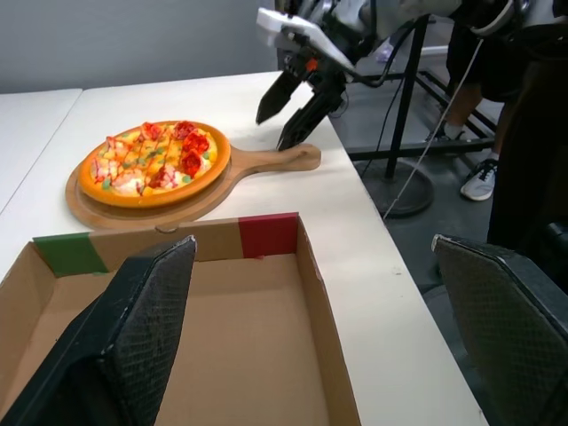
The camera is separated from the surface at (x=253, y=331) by 26 cm.
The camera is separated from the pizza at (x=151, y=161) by 38 cm.
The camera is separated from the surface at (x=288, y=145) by 42 cm.
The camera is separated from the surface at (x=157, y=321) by 7 cm.
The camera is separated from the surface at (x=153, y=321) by 7 cm.
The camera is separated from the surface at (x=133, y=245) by 29 cm.
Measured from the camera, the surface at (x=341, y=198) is 38 cm away.
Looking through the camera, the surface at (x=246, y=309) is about 27 cm away.
